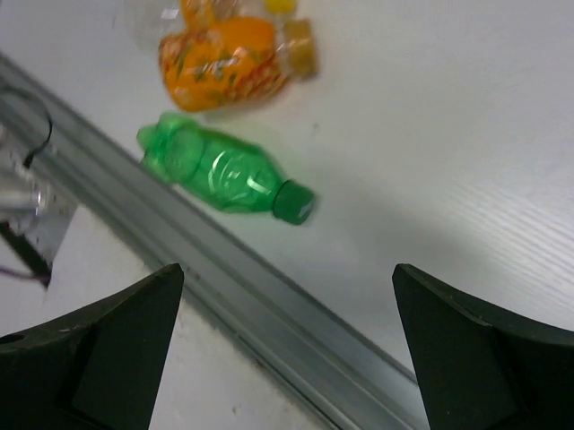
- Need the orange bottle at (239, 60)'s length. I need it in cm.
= 11.4
